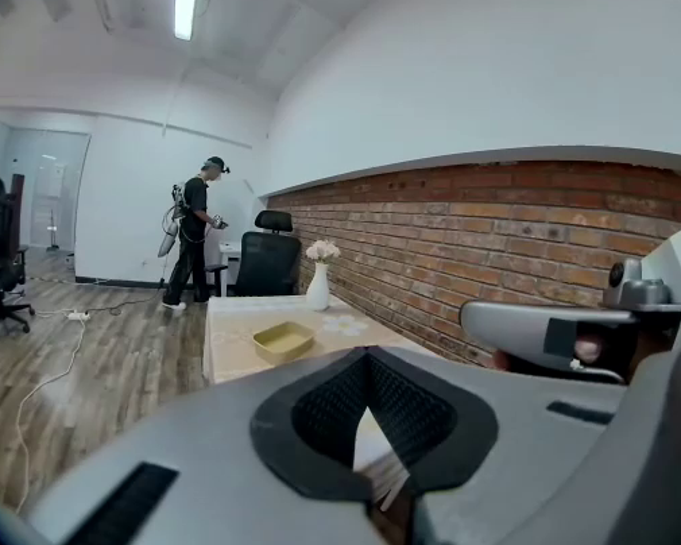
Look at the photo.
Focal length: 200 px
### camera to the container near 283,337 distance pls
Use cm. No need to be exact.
61 centimetres

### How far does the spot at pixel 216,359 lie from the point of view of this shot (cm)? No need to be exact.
46 centimetres

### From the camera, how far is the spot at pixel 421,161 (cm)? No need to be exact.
71 centimetres

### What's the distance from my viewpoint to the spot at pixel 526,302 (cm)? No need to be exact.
51 centimetres

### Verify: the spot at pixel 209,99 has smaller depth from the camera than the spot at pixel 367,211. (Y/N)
N

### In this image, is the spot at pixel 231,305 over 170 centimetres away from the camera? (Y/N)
N

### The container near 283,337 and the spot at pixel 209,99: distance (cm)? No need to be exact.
330 centimetres

